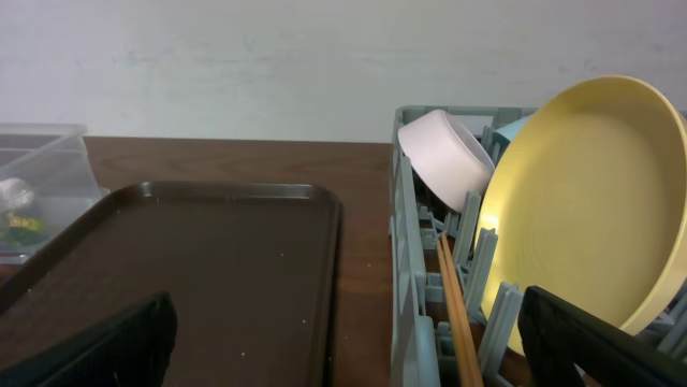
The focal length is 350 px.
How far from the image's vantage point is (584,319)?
7.3 cm

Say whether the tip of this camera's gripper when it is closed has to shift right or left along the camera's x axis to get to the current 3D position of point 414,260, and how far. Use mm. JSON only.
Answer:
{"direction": "right", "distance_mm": 45}

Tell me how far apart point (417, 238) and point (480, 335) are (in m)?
0.107

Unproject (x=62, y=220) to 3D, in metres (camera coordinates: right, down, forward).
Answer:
(-0.325, 0.034, 0.404)

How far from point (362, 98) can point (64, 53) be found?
1.636ft

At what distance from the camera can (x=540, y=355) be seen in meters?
0.086

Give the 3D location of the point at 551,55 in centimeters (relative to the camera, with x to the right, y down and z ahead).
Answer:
(31.3, -20.3, 51.3)

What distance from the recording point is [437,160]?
1.074 feet

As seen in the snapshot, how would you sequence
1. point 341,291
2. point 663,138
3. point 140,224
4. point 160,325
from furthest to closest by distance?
point 140,224 > point 341,291 > point 663,138 > point 160,325

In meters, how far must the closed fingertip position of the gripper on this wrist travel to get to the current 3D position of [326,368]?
0.187

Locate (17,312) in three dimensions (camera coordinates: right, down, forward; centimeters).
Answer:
(-27.8, 10.4, 29.8)

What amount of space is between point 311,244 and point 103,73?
0.498 meters

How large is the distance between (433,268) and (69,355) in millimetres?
302

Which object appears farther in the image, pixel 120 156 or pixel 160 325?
pixel 120 156

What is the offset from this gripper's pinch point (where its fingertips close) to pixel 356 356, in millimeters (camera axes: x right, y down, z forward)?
(13, 89, 168)

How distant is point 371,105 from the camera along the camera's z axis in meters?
0.570

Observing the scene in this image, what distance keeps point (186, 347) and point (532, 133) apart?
0.324 m

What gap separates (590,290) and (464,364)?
0.299 feet

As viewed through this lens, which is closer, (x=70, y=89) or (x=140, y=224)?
(x=140, y=224)

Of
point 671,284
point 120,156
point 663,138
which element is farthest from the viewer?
point 120,156

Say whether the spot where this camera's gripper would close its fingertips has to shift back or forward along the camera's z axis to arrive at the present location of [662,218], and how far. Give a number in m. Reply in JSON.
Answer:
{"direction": "forward", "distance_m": 0.077}

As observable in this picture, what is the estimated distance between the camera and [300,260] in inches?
13.81

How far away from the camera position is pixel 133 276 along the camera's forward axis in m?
0.333

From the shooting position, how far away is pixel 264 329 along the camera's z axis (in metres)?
0.281

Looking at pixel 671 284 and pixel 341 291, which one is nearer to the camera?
pixel 671 284

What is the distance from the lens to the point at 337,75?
0.550 metres

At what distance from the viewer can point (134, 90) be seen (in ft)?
1.947
